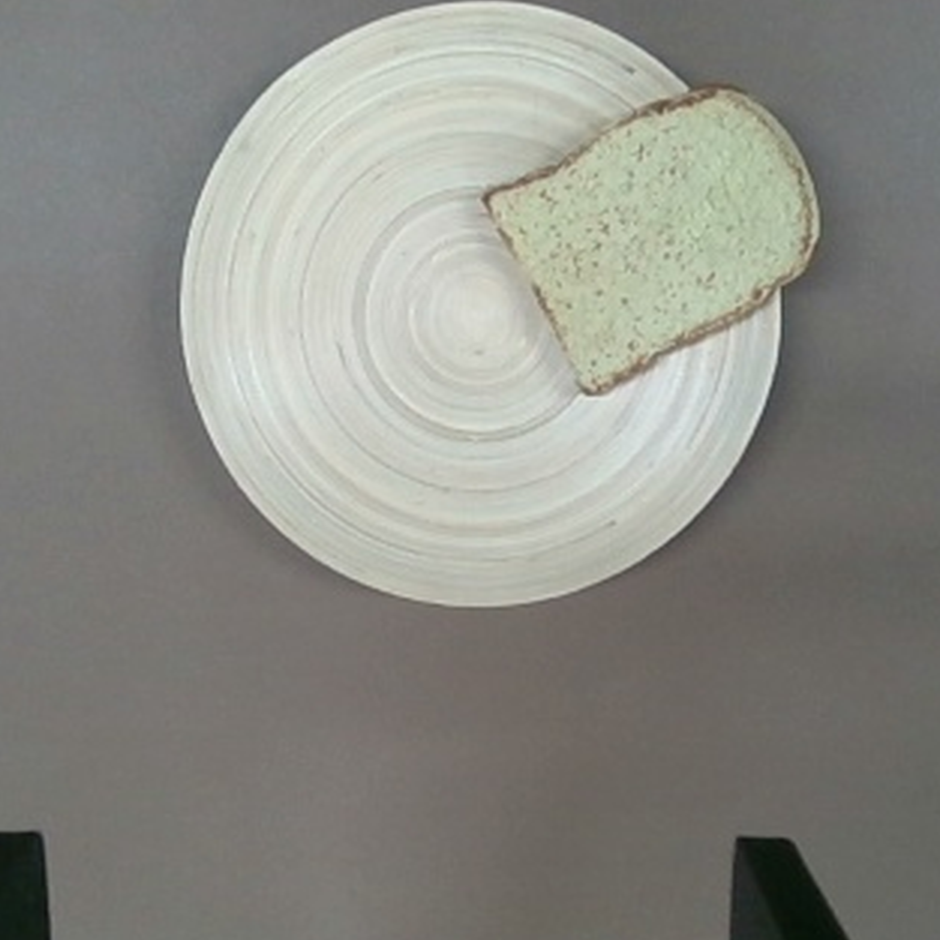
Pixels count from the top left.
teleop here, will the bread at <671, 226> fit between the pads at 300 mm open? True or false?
True
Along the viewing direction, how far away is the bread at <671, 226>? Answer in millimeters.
566 mm
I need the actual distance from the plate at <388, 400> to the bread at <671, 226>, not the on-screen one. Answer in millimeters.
173 mm
